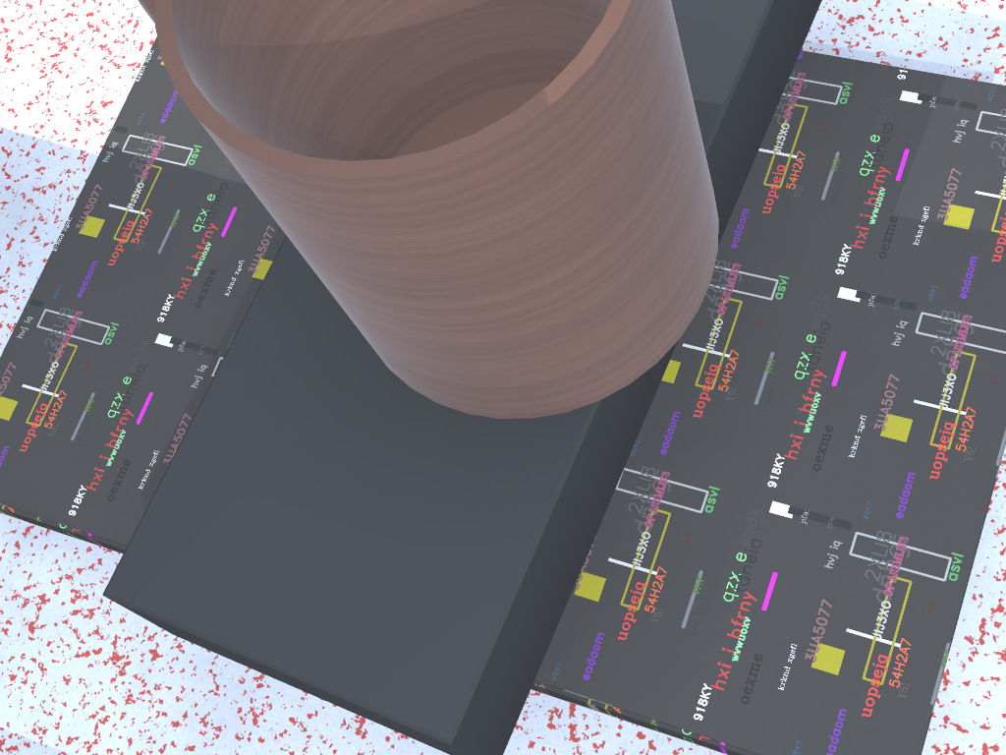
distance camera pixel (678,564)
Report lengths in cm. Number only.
34.4
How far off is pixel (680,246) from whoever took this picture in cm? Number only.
29.9
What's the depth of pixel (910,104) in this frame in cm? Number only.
37.4
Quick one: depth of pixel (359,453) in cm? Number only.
33.0
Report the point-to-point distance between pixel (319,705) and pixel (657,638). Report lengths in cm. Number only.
8.1
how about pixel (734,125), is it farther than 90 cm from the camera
No
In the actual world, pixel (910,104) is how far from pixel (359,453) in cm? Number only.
15.8
